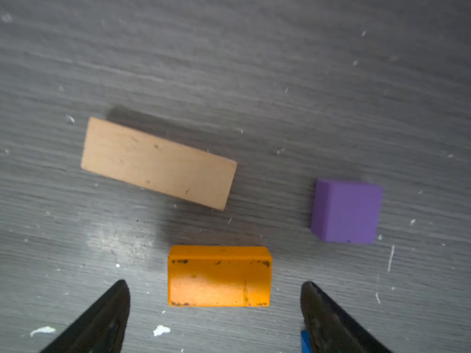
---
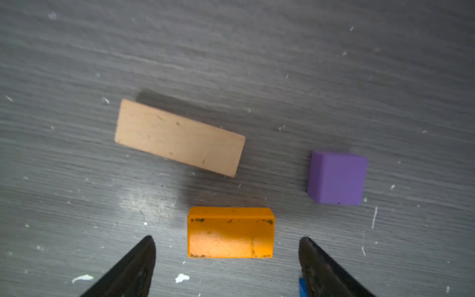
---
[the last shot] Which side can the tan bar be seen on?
left
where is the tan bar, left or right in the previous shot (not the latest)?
left
